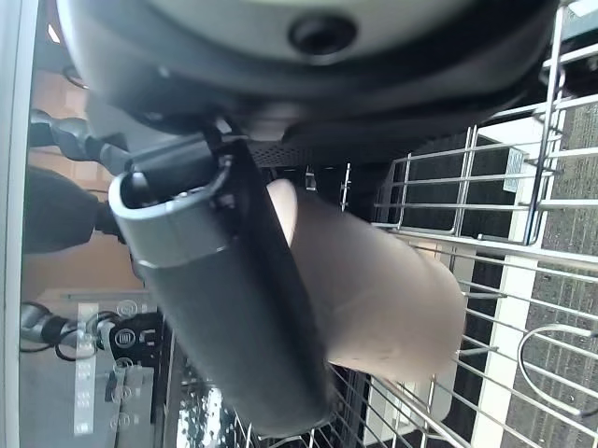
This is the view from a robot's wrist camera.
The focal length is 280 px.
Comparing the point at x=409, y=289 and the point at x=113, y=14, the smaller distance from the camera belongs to the point at x=113, y=14.
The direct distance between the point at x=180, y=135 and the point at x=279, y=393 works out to 0.064 meters.
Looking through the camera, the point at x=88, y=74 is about 0.045 meters away.
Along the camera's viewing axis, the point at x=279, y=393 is 0.071 meters out.
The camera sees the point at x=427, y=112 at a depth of 0.054 meters.
